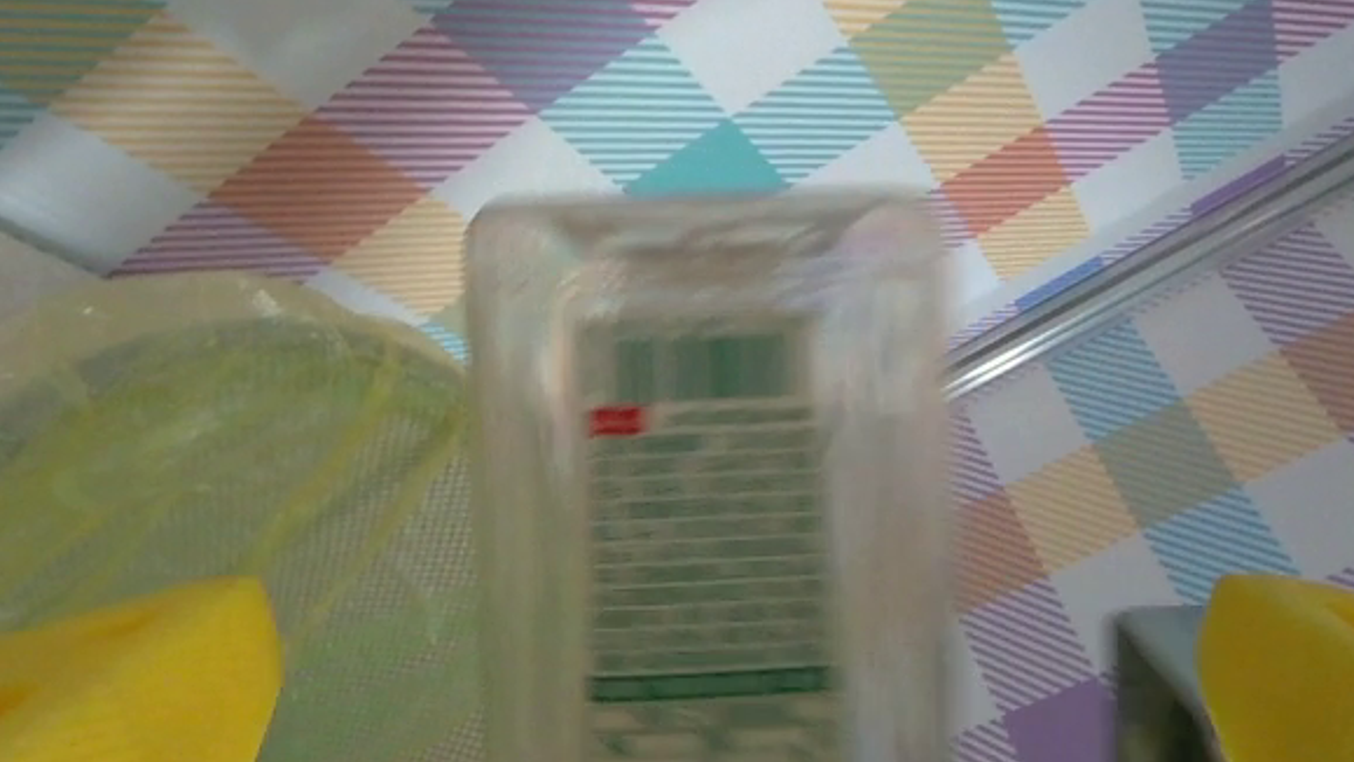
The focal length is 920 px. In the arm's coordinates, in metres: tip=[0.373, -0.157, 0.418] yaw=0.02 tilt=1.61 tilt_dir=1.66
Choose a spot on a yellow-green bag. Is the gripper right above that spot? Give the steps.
Yellow-green bag: at (206, 440)
Where the gripper would land: (508, 748)
Gap right in the image ≈ -0.027 m
Gap up in the image ≈ 0.140 m
Image right, in the arm's axes = (cos(yaw), sin(yaw)) = (cos(0.02), sin(0.02)) = (1.000, 0.020)
Image up, in the arm's axes = (-sin(yaw), cos(yaw)) = (-0.020, 1.000)
Move = gap right × image right + gap up × image up = -0.027 × (1.000, 0.020) + 0.140 × (-0.020, 1.000) = (-0.030, 0.139) m
New position = tip + move = (0.373, -0.157) + (-0.030, 0.139) = (0.343, -0.018) m
Distance to move = √((-0.030)² + 0.139²) = 0.142 m
Lined up (within 0.02 m)? 0.142 ≥ 0.02, so no
